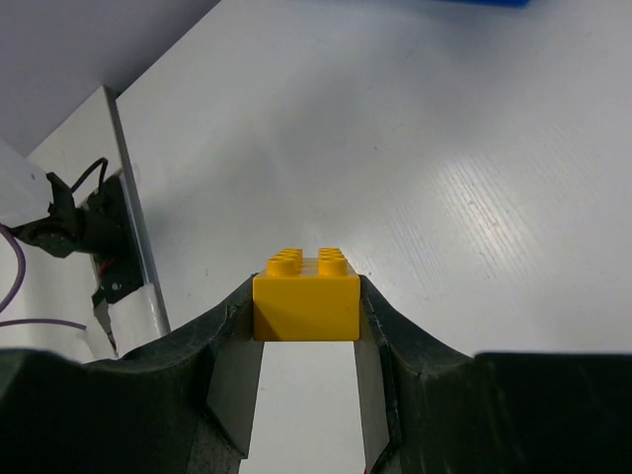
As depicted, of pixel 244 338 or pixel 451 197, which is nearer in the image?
pixel 244 338

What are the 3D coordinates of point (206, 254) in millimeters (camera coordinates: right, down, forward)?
(-154, 26, 510)

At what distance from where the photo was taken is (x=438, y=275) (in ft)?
1.216

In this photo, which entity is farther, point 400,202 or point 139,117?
point 139,117

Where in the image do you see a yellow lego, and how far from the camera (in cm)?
[307,308], 11.9 cm

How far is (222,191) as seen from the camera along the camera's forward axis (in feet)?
1.702

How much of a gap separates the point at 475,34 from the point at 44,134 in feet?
2.512

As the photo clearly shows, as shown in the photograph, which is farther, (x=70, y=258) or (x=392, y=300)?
(x=70, y=258)

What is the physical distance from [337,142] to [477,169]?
0.160m

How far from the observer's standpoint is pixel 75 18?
0.582m

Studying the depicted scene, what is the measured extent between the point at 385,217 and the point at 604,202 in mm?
191

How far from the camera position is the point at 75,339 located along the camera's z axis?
0.608m

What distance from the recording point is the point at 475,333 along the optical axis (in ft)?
1.135

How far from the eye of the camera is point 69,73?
65.0cm

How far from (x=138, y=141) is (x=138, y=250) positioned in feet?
0.617

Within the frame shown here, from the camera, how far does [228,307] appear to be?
0.350 ft

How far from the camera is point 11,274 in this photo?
719 millimetres

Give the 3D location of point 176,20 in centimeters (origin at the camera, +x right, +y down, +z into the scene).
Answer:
(-24.6, -35.8, 64.1)
